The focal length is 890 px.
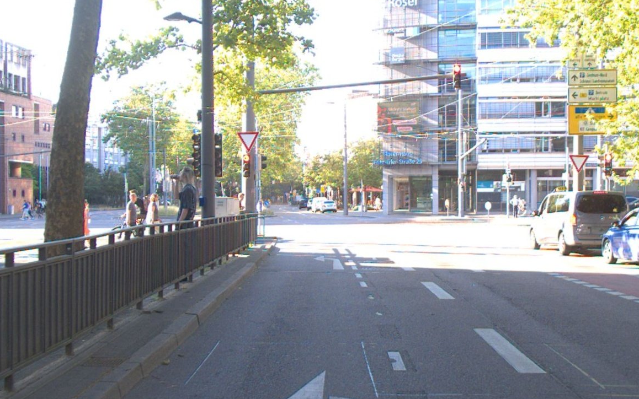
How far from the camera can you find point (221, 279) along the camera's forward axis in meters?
15.5

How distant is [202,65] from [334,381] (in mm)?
15665

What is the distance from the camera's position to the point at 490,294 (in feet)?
48.5

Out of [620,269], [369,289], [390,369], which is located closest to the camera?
[390,369]

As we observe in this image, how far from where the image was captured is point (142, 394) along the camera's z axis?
699 cm

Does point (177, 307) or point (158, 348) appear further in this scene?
point (177, 307)

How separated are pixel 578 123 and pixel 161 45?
20.5 m

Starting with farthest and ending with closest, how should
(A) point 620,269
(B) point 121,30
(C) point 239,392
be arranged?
1. (B) point 121,30
2. (A) point 620,269
3. (C) point 239,392

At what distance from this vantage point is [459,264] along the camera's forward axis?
21.5 metres

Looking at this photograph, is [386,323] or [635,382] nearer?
[635,382]

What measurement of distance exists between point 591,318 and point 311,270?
8.47m

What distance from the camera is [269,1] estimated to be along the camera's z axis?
22.3 m

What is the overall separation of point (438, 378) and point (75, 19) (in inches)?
243

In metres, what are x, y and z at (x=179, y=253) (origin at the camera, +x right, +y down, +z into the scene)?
(-2.10, 0.77, 13.53)

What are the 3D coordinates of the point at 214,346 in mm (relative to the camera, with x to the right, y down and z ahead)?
(-1085, 1458, 9342)

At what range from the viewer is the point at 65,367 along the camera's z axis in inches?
291

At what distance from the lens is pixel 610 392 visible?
23.3ft

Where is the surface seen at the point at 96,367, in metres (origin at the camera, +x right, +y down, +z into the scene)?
(-1.82, 1.31, 7.41)

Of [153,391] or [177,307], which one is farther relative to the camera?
[177,307]

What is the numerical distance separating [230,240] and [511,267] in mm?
6575

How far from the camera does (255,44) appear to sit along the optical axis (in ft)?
68.0

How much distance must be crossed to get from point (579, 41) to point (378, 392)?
29387mm

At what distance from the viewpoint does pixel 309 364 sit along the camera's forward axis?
27.6 ft
